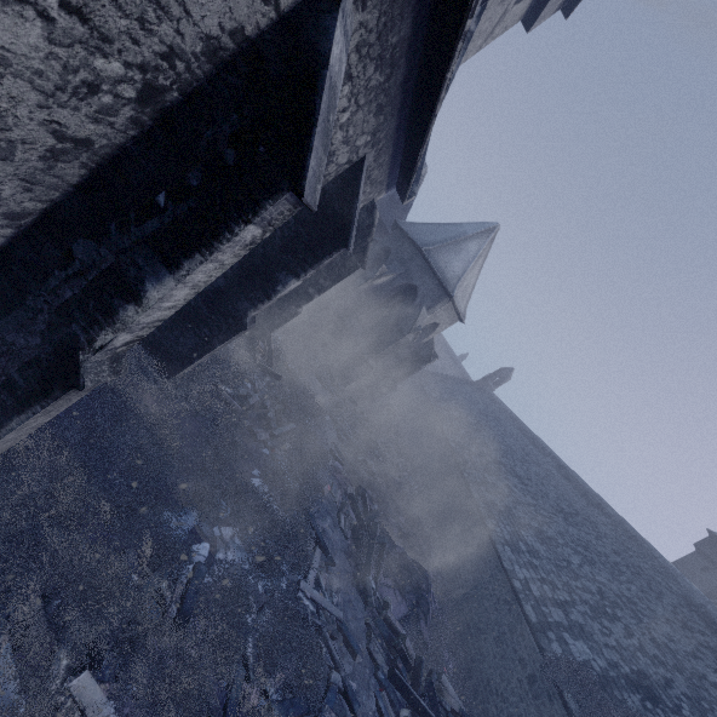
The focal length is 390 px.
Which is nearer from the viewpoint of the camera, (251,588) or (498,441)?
(251,588)

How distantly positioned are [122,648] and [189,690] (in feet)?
3.44

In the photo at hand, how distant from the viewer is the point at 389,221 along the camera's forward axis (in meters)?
24.4

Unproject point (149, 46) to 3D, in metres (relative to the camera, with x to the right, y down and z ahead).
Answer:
(-1.25, -1.86, 2.39)

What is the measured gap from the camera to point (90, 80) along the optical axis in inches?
92.5

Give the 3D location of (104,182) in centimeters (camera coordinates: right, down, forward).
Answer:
(-197, -137, 310)

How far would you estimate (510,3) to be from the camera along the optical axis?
11.1 meters

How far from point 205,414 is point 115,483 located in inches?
119

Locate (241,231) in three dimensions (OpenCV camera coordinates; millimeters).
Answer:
(-927, -1005, 3136)

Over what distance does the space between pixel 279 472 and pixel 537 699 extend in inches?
404

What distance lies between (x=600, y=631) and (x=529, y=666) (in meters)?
3.22

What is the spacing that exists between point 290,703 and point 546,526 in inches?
672

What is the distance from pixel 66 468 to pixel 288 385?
905 centimetres

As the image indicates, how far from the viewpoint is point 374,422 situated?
2278cm

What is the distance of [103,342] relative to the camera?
3.35 meters

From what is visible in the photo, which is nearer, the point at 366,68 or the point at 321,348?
the point at 366,68

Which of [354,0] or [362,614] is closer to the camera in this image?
[354,0]

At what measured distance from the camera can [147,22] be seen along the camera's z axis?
7.35 ft

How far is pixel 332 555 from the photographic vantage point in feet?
32.8

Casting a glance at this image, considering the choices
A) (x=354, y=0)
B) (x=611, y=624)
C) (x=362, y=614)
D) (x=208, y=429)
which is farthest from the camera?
(x=611, y=624)

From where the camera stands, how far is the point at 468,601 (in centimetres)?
1528

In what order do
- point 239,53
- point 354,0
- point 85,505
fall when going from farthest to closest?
1. point 85,505
2. point 354,0
3. point 239,53

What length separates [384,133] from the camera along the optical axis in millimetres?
6550
